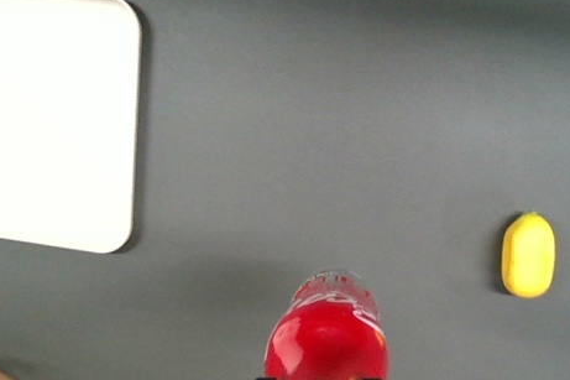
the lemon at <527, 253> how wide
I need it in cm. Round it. 5cm
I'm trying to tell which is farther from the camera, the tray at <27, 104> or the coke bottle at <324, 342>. the tray
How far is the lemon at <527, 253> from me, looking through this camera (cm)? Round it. 46cm
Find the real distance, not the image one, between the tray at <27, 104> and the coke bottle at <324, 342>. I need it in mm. 497mm
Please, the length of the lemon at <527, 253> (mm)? 86mm
